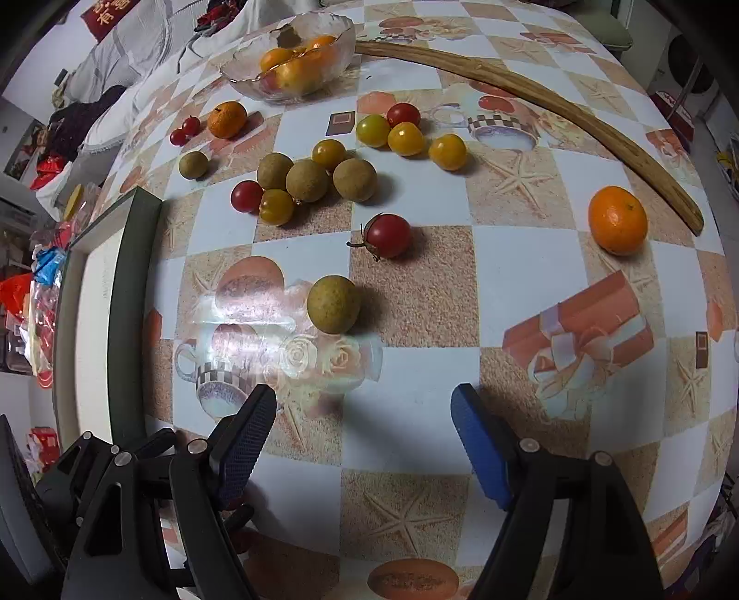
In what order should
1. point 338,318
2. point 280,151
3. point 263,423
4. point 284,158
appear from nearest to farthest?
point 263,423 < point 338,318 < point 284,158 < point 280,151

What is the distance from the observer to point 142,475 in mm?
56

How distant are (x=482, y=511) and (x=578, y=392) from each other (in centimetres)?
7.7

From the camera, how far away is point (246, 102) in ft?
0.686

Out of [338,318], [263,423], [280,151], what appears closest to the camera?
[263,423]

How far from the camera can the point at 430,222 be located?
14.2cm

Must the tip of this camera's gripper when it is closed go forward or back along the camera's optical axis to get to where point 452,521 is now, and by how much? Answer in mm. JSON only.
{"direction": "back", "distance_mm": 18}

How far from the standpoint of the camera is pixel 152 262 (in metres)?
0.195

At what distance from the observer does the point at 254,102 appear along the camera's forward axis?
0.204 metres

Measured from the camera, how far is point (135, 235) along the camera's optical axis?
179mm

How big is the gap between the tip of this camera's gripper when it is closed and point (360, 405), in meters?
0.010

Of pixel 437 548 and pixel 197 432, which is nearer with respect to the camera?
pixel 437 548

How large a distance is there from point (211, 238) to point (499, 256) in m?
0.186

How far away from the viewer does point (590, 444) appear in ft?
0.330

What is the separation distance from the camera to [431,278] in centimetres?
13.7

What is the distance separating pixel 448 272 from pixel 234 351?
5.05 inches

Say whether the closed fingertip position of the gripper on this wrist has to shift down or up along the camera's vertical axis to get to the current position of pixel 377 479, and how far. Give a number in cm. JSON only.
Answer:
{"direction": "down", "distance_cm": 4.6}

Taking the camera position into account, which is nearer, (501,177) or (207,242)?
(501,177)

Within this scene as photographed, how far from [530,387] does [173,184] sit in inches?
12.69

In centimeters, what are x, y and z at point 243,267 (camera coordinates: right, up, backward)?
(-7.4, 3.0, -16.6)

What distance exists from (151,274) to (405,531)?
26.3 centimetres

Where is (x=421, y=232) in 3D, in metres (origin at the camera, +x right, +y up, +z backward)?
(0.031, 0.043, -0.142)

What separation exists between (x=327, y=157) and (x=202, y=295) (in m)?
0.120

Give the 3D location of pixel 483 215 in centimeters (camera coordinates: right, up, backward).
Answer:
(6.5, 5.4, -13.6)

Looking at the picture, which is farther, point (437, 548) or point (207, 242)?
point (207, 242)

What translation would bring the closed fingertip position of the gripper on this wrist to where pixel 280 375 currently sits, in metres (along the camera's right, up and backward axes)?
(-0.045, 0.004, -0.018)

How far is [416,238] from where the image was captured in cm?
14.2
